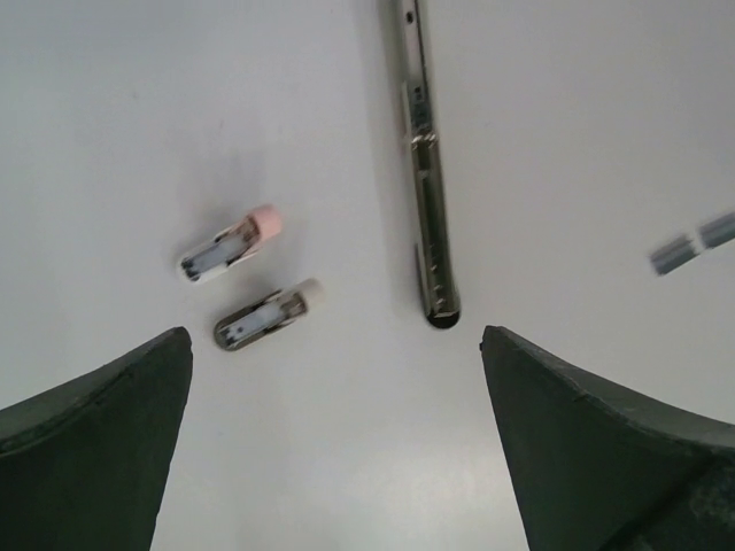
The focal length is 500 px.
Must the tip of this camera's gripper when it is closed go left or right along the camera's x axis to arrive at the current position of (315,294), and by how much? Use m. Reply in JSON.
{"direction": "left", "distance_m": 0.026}

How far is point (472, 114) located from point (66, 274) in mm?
347

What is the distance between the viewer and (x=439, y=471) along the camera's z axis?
40.2 cm

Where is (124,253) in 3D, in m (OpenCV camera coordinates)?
(-0.193, -0.018, 0.383)

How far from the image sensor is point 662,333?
40.8 cm

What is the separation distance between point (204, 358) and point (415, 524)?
21.7cm

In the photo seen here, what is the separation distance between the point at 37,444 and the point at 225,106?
357mm

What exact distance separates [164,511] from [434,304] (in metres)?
0.274

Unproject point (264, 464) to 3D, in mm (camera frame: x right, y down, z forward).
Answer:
(-83, 152, 394)

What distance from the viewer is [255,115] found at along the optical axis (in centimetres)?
38.6

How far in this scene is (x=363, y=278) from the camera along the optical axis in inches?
15.51

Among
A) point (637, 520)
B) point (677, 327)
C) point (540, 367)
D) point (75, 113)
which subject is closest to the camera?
point (637, 520)

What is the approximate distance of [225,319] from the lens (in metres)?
0.379

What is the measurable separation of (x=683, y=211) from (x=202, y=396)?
413 millimetres

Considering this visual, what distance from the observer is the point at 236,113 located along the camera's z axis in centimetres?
38.5

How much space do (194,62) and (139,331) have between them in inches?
8.53

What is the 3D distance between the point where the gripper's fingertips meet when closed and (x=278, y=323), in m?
0.229

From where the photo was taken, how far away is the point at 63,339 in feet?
1.254

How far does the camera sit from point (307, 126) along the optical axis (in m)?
0.388

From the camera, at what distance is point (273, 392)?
39.3cm

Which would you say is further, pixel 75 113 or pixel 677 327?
pixel 677 327

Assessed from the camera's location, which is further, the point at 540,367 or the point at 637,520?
the point at 540,367

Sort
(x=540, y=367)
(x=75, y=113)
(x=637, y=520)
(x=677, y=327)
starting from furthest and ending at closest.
(x=677, y=327) > (x=75, y=113) > (x=540, y=367) > (x=637, y=520)

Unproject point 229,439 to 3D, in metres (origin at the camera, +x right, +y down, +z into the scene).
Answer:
(-0.112, 0.132, 0.392)

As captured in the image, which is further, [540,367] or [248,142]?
[248,142]

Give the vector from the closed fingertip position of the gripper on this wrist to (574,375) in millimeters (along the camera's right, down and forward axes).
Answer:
(51, 2, -48)

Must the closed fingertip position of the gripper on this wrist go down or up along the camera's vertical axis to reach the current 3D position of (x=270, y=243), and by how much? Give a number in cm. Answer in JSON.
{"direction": "up", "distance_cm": 4.4}
